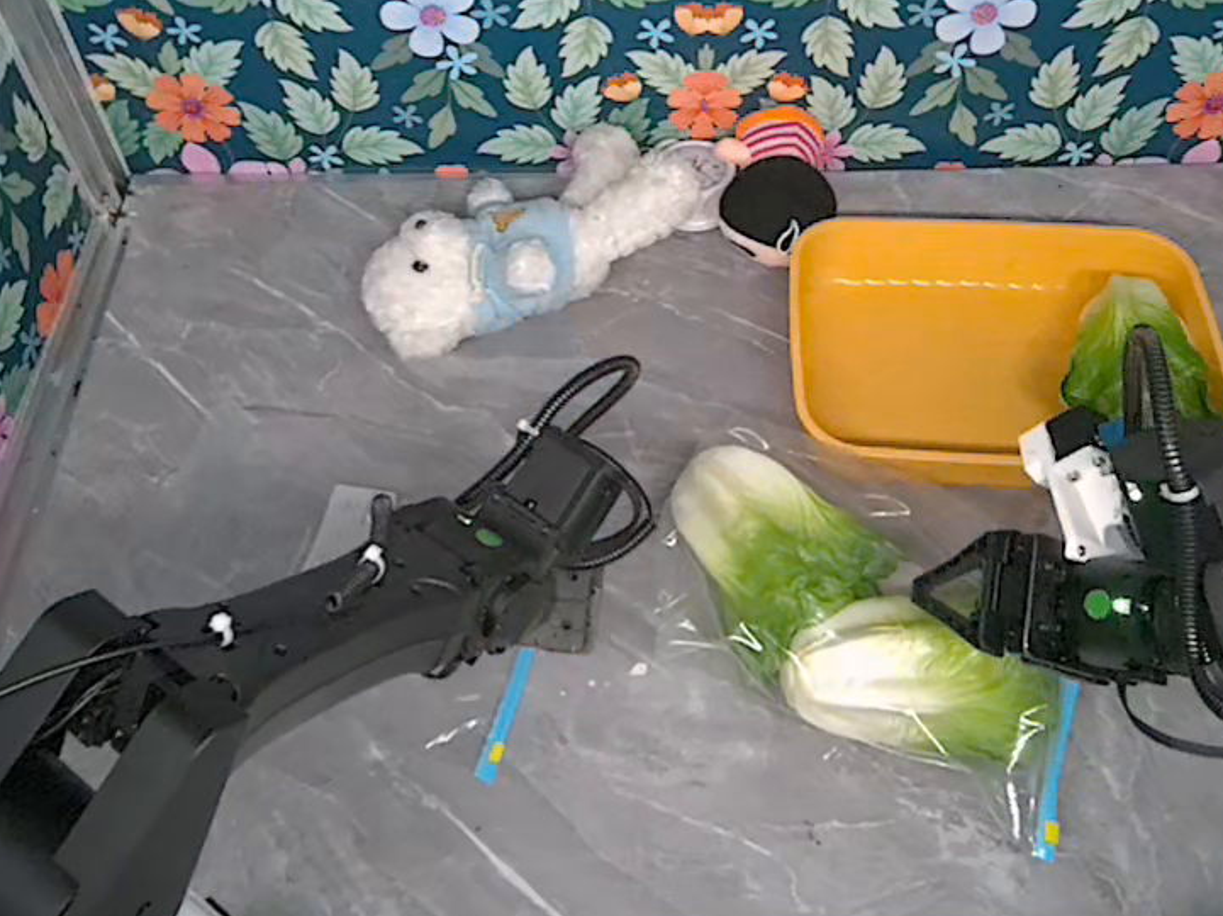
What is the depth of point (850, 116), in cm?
120.9
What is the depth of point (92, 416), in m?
1.07
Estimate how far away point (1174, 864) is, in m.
0.83
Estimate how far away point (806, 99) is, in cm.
119.0
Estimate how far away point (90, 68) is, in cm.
116.3
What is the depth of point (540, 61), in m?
1.16
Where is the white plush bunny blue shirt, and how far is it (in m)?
(431, 282), 1.040 m
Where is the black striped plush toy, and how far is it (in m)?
(777, 182), 1.134 m
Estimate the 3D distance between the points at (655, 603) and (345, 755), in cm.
24.5
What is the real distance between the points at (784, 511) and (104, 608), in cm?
51.9
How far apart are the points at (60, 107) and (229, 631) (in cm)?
82.4
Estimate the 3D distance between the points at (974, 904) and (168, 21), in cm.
96.1
